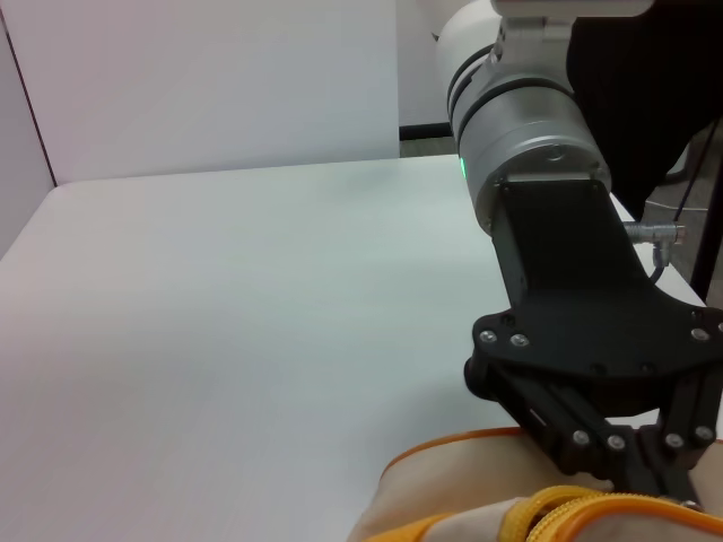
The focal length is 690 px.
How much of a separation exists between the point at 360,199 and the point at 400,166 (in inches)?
3.44

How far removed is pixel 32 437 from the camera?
47.1 centimetres

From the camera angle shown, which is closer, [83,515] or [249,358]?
[83,515]

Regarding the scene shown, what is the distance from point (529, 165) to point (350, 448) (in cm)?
22.2

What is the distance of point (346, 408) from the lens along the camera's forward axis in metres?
0.47

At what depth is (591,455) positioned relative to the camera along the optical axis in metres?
0.20

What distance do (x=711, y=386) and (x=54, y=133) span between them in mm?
742

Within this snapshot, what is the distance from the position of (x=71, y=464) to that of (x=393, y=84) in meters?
0.54

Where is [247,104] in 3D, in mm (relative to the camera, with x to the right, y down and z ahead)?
(-120, -193, 783)

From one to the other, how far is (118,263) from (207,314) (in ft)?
0.44

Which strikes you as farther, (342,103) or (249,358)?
(342,103)

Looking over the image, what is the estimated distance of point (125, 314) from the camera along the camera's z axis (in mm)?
583

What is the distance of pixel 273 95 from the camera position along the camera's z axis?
0.78 m

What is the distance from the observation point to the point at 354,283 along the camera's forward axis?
59.9cm

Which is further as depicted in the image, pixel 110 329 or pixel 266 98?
pixel 266 98

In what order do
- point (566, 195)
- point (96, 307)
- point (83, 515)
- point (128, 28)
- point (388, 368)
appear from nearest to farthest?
point (566, 195)
point (83, 515)
point (388, 368)
point (96, 307)
point (128, 28)

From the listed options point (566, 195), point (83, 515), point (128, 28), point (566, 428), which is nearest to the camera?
point (566, 428)

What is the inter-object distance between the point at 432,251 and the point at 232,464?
0.932 ft

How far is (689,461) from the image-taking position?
0.652 feet

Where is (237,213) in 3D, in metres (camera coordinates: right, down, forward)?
(-0.121, -0.063, 0.719)

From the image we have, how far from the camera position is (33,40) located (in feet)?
2.39

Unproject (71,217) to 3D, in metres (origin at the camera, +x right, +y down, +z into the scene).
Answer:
(-0.299, -0.060, 0.734)

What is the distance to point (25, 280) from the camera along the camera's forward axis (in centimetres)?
63.6
